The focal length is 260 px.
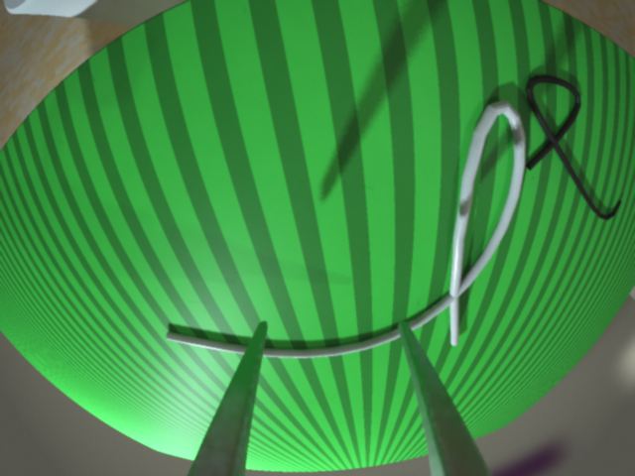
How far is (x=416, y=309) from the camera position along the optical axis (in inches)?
5.93

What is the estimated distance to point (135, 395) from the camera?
0.255 m

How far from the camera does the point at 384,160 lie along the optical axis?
0.101 m

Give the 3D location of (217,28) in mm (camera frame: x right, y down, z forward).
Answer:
(-38, -80, 69)

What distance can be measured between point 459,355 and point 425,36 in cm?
23.8

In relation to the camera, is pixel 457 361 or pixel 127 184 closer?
pixel 127 184

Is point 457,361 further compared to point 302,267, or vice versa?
point 457,361

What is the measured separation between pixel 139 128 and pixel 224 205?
56mm

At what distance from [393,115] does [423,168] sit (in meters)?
0.027

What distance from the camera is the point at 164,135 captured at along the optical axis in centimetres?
9.0

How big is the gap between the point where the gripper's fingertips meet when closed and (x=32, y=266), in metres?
0.275

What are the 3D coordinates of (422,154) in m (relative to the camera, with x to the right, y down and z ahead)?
(0.045, -0.036, 0.099)

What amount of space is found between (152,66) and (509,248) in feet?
0.693

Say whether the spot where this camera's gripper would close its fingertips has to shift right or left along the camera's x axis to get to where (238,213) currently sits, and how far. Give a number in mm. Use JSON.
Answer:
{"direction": "left", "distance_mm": 44}

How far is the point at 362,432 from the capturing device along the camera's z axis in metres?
0.309

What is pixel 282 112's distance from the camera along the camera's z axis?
3.53 inches

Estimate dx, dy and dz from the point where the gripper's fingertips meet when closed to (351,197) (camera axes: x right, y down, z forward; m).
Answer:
(0.007, -0.058, -0.004)

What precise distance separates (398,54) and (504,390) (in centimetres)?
46.8

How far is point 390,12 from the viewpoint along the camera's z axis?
6.7 centimetres

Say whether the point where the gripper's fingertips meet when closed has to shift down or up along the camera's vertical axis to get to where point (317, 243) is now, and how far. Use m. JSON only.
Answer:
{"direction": "up", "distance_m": 0.038}

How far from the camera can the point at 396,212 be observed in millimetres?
114

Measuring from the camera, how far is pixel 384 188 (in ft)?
0.353

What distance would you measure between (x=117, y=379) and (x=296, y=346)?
0.931 ft

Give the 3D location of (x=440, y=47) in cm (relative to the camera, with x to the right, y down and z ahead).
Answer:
(4.9, -7.7, 7.4)
